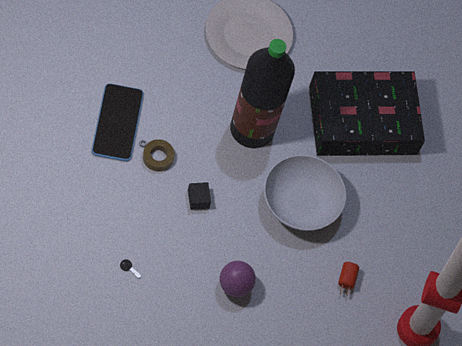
Calculate the distance from the point at (155,289) to the charger located at (348,275). Give it in m. Leave out the unit. Answer: 0.36
From the camera, how far is the point at (445,181) (m)? Leave out the unit. Answer: 2.85
What depth does the camera see the ball located at (237,278) at (m)? Leave out the unit. Answer: 2.63
is the point at (234,39) closer than 1 meter to the camera
Answer yes or no. Answer: No
Any idea how far the box located at (366,113) is from the plate located at (246,29) (m)? Leave out the unit. Answer: 0.31
What depth does the camera see the box located at (366,113) at (m)? Leave out the unit. Answer: 2.82
Camera distance of the charger located at (348,275) (m)? Leave out the unit. Answer: 2.70
Can you measure the ball located at (237,278) to the point at (445,181) (m)? Leave out the unit. Answer: 0.49
